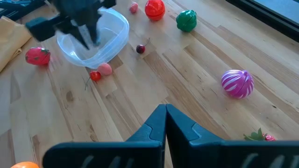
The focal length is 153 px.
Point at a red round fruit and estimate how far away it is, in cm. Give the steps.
Pixel: (154, 8)
Opposite edges: (145, 10), (165, 10)
Span in the image = 165 - 145 = 20 px
True span ≈ 5.6 cm
Distance = focal length · true span / span in the image = 153 · 5.6 / 20 = 42.8 cm
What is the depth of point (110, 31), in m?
0.400
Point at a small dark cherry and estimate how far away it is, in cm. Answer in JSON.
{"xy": [140, 48], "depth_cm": 38.3}
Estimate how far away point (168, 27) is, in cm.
41.1
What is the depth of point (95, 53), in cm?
38.0
